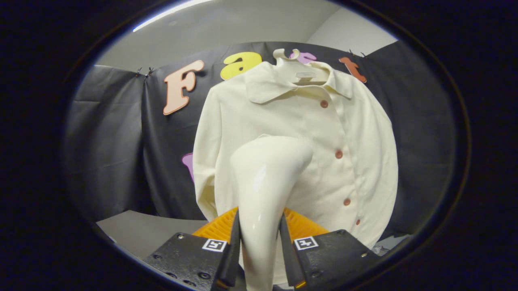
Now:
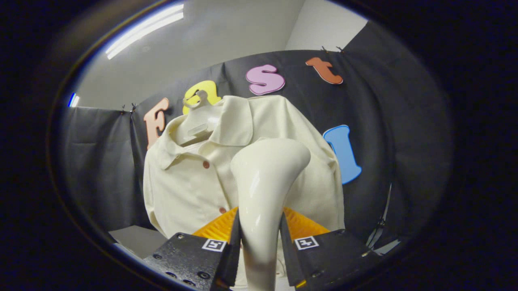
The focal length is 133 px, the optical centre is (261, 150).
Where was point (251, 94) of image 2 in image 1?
hidden
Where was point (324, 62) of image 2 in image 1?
[352, 63]
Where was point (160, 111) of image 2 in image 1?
[190, 72]
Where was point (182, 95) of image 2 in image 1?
[220, 61]
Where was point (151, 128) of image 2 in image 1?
[174, 88]
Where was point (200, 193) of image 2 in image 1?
[322, 132]
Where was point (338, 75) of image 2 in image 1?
[363, 76]
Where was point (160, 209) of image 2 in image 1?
[236, 162]
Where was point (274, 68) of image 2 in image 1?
[314, 57]
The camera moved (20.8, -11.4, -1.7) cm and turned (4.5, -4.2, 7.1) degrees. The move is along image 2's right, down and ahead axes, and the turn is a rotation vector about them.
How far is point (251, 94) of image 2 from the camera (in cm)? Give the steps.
Match in image 1: hidden, so can't triangulate
Depth ≈ 58.8 cm
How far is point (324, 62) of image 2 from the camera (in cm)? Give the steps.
Match in image 1: (352, 63)
Lens distortion: too large to triangulate
Depth ≈ 58.2 cm
